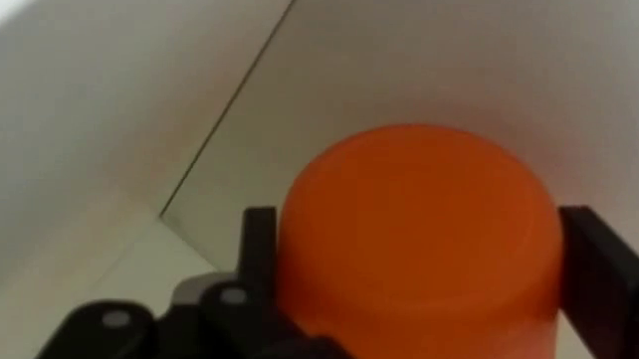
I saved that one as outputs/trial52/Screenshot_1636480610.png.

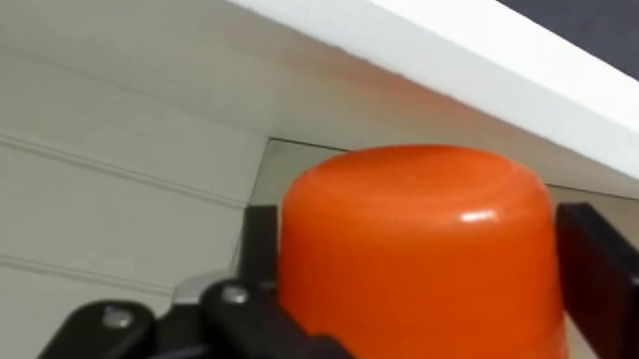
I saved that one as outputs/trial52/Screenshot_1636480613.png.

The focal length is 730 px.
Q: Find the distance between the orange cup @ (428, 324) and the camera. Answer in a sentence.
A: The camera sees the orange cup @ (428, 324) at a depth of 141 mm.
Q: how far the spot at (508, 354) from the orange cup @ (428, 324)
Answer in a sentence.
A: The distance separating the spot at (508, 354) and the orange cup @ (428, 324) is roughly 17 mm.
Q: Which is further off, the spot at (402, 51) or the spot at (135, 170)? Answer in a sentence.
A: Of the spot at (402, 51) and the spot at (135, 170), the one farther from the camera is the spot at (135, 170).
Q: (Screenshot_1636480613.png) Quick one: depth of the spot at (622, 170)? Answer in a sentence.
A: From the lens, the spot at (622, 170) is about 207 mm away.
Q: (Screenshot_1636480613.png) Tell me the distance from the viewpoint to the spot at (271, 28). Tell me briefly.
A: The spot at (271, 28) is at a depth of 149 mm.
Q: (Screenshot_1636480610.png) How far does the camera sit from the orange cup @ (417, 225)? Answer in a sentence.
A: From where the picture was taken, the orange cup @ (417, 225) is about 156 mm away.
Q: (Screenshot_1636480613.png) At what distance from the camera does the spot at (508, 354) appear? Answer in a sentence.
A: Looking through the camera, the spot at (508, 354) is about 145 mm away.
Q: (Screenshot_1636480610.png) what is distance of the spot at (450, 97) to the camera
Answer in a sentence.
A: The distance from the camera to the spot at (450, 97) is 193 mm.
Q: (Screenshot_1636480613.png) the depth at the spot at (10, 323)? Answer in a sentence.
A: Looking through the camera, the spot at (10, 323) is about 403 mm away.
